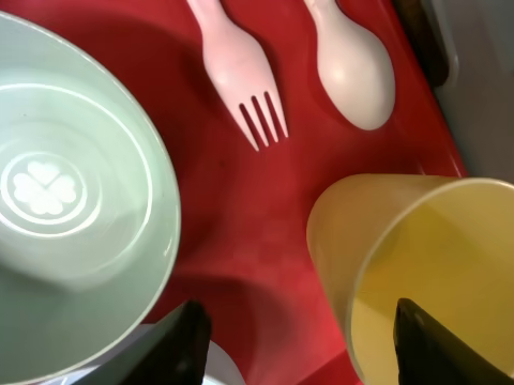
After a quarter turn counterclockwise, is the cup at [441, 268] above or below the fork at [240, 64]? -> above
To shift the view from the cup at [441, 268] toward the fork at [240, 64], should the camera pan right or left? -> left
